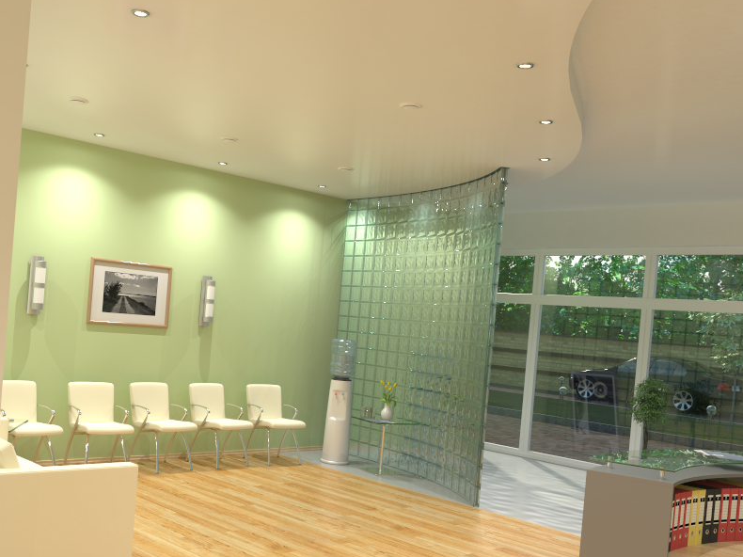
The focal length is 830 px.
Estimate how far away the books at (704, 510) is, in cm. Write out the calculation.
Edge pixels: (697, 482), (704, 543)
Physical span: about 32.5 cm
Span in pixels = sqrt((704 - 697)^2 + (543 - 482)^2) = 61 px
Depth = focal length * physical span / span in pixels = 830 * 32.5 / 61 = 442.2 cm
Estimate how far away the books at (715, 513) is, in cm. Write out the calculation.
Edge pixels: (709, 479), (722, 541)
Physical span: about 33.7 cm
Span in pixels = sqrt((722 - 709)^2 + (541 - 479)^2) = 63 px
Depth = focal length * physical span / span in pixels = 830 * 33.7 / 63 = 444.0 cm
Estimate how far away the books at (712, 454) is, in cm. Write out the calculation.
Edge pixels: (693, 450), (727, 454)
Physical span: about 18.8 cm
Span in pixels = sqrt((727 - 693)^2 + (454 - 450)^2) = 34 px
Depth = focal length * physical span / span in pixels = 830 * 18.8 / 34 = 458.9 cm
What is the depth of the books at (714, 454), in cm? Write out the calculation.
Edge pixels: (696, 452), (729, 455)
Physical span: about 18.5 cm
Span in pixels = sqrt((729 - 696)^2 + (455 - 452)^2) = 33 px
Depth = focal length * physical span / span in pixels = 830 * 18.5 / 33 = 465.3 cm
